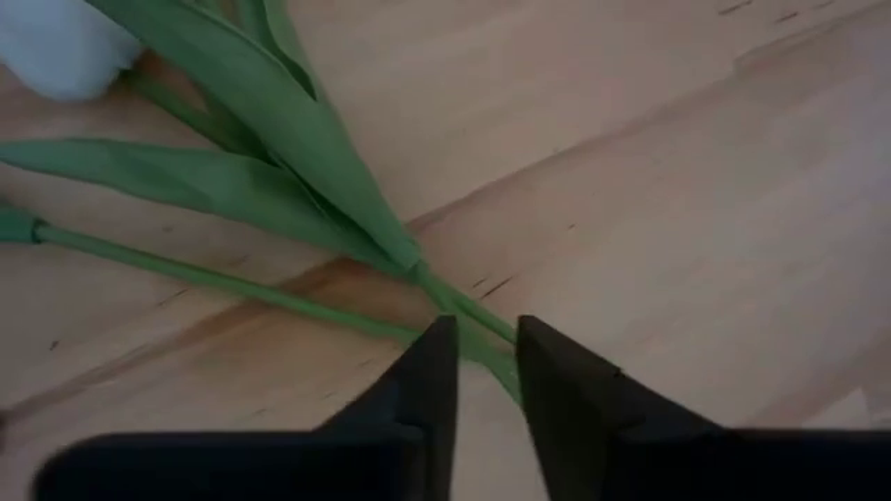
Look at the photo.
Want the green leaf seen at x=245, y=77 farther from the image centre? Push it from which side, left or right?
right
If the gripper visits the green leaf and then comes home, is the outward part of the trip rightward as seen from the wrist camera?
no
